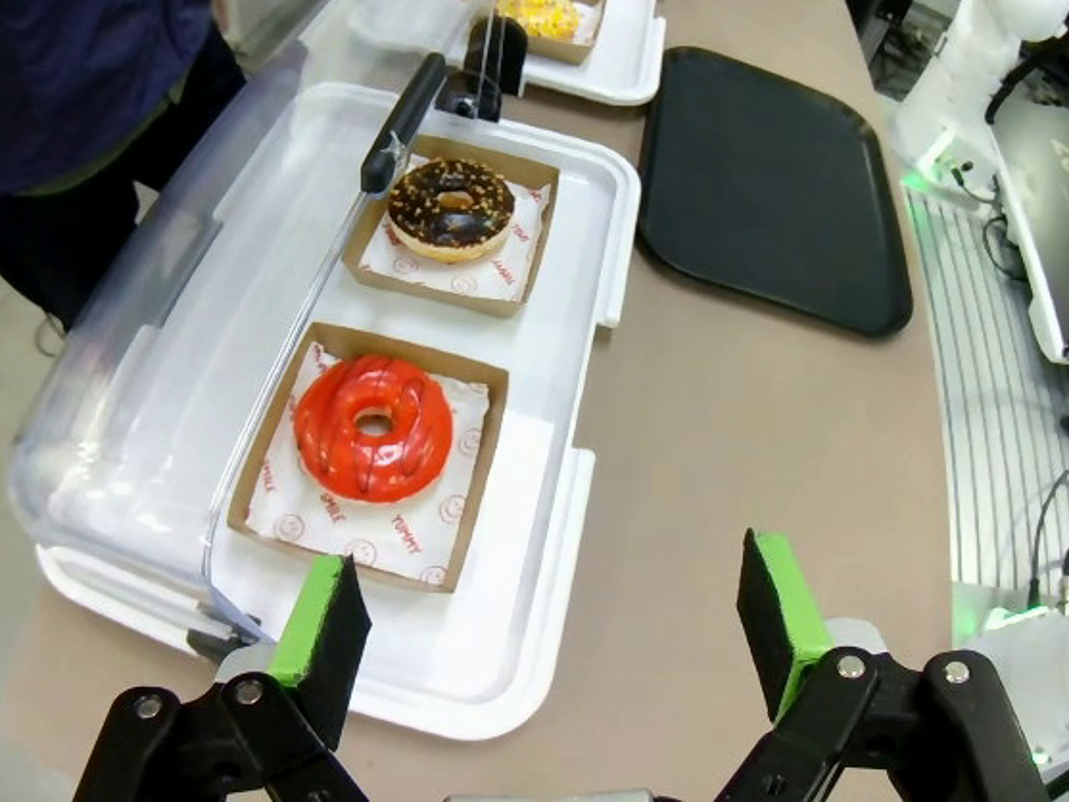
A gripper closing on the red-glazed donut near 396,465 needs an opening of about 3.6 in.
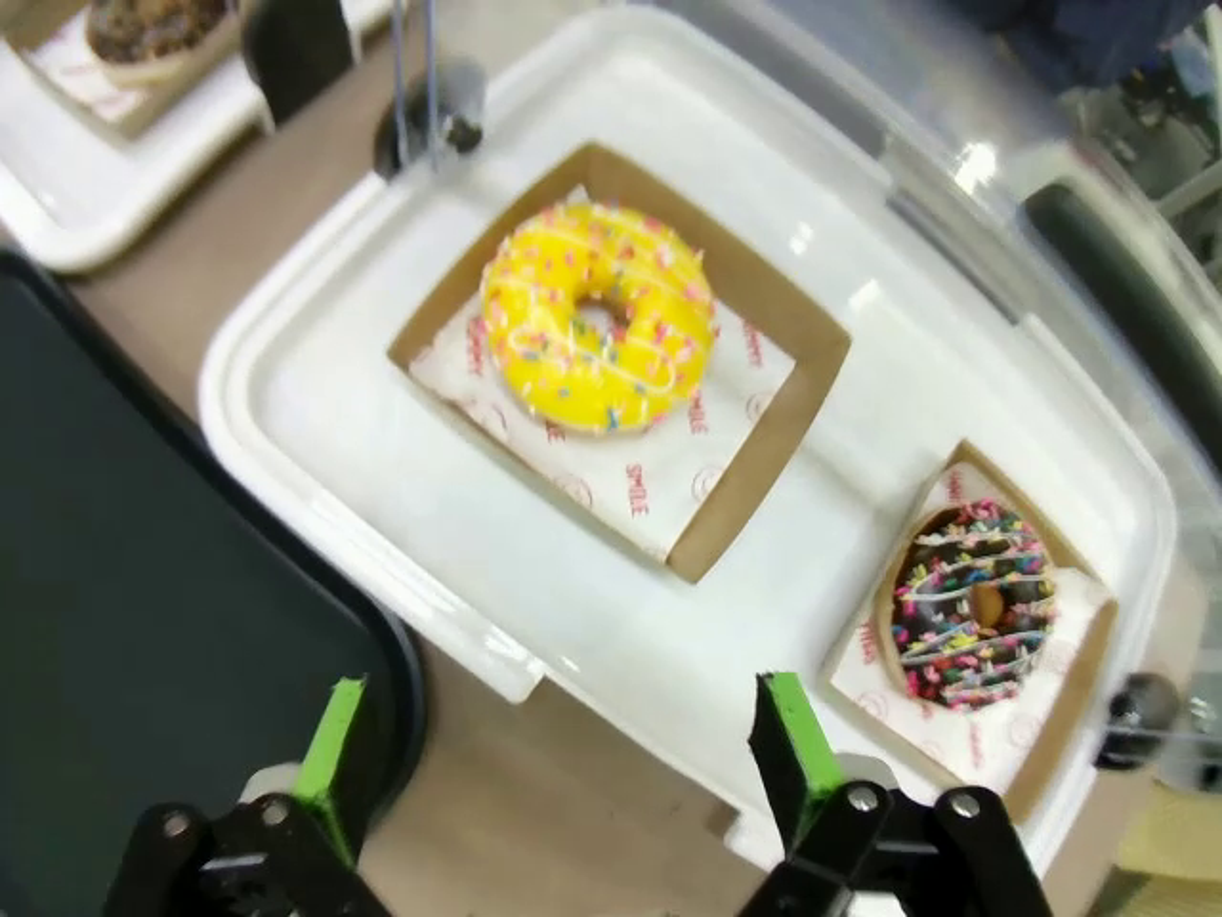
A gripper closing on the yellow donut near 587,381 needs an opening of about 3.5 in.
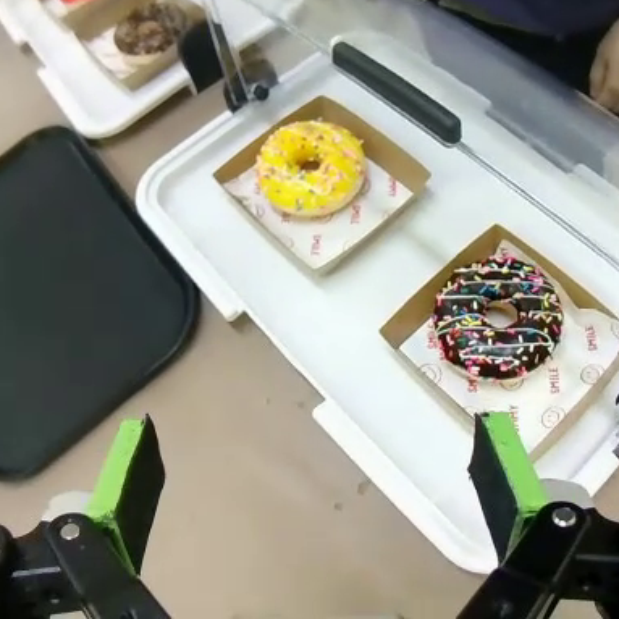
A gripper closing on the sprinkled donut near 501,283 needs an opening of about 3.6 in.
